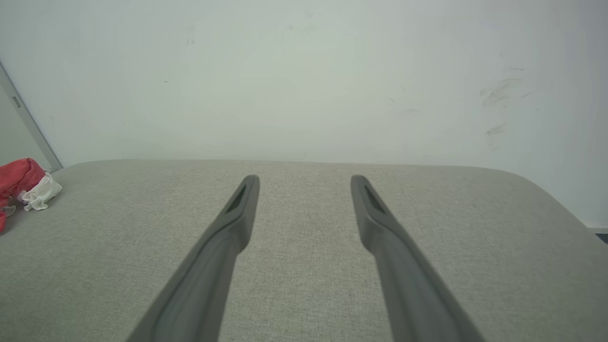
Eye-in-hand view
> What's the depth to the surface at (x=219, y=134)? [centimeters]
67.8 centimeters
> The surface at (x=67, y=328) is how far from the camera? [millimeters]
219 millimeters
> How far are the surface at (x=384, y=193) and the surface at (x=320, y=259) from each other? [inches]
6.6 inches
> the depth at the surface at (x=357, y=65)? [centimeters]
53.5 centimeters
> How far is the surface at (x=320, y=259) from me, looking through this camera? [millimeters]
271 millimeters
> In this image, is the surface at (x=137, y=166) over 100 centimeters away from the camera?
No
